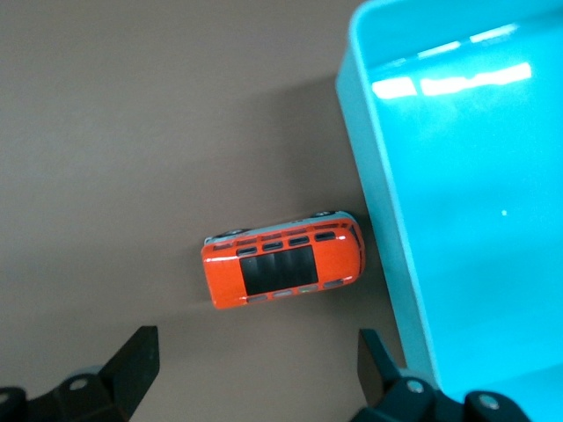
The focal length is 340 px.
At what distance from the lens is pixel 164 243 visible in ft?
0.922

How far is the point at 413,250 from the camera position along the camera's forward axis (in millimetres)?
291

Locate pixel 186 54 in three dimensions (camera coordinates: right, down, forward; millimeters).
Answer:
(-75, -122, 262)

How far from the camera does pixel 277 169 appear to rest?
0.908 ft

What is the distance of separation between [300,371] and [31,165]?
28.2 cm

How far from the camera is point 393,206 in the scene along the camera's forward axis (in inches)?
7.31

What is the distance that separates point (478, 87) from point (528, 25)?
5.6 cm

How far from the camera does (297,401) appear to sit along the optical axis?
30.5 centimetres

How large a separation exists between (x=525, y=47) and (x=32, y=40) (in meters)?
0.385

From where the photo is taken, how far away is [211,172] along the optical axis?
27.5cm

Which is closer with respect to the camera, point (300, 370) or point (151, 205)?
point (151, 205)

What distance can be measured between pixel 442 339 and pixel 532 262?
4.08 inches

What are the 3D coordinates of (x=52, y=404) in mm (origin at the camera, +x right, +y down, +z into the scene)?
(-67, 56, 98)

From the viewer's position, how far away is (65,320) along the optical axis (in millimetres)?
286

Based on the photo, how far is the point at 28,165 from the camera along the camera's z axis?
0.268 m

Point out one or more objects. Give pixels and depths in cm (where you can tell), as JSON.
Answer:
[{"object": "bus", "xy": [283, 271], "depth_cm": 23.2}, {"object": "box wall", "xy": [378, 228]}]

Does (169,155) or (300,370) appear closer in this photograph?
(169,155)
